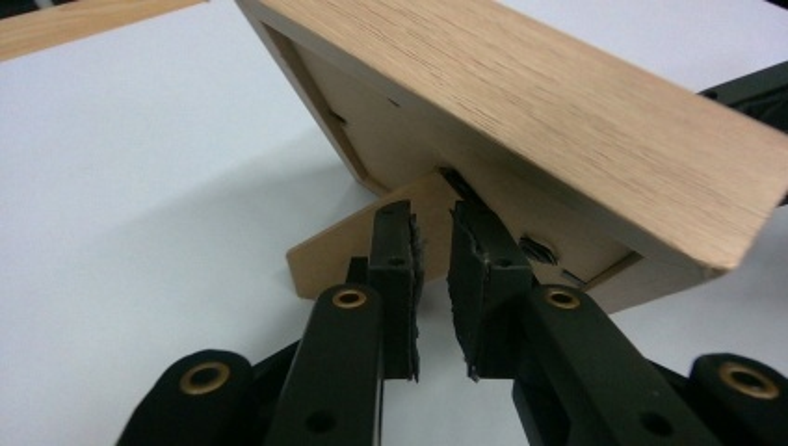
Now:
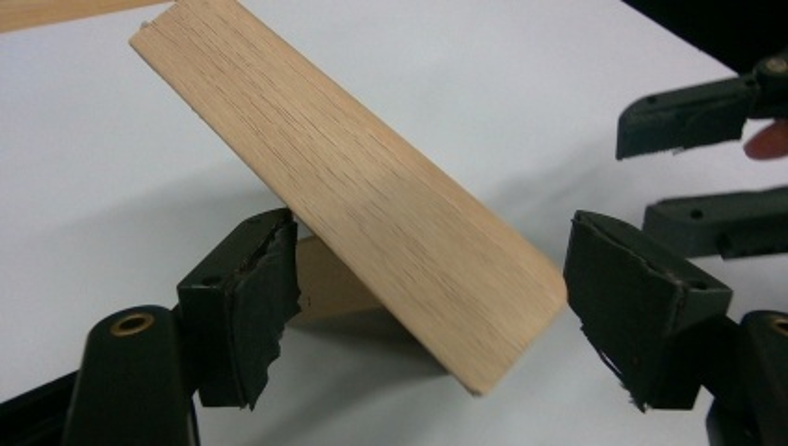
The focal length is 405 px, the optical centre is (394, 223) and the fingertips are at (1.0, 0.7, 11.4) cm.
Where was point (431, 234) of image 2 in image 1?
[619, 111]
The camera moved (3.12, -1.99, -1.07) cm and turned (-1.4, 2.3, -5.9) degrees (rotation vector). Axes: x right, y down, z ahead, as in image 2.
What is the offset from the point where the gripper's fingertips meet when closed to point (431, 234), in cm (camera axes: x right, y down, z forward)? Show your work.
In image 1: (619, 111)
Lens distortion: small
Without the rotation = (619, 111) rotated by (1.4, -2.3, 5.9) degrees = (610, 125)
Parallax in x = 610 - 431 = 179 px
Pixels from centre = 610 - 394 = 216 px
Depth = (focal length * move right - pixels from centre * move ahead) / parallax = (405 * 3.12 - 216 * (-1.07)) / 179 = (1263.6 - (-231.12)) / 179 = 1494.72 / 179 = 8.4 cm
Right of the camera = (x - centre x) * depth / focal length = (431 - 394) * 8.4 / 405 = 0.8 cm
Down from the camera = (y - centre y) * depth / focal length = (234 - 223) * 8.4 / 405 = 0.2 cm
From the fingertips = (right, down, depth) - fingertips = (0.8, 0.2, 8.4) - (1.0, 0.7, 11.4) = (-0.2, -0.5, -3.0) cm
Would the fingertips close on that exact spot? maybe
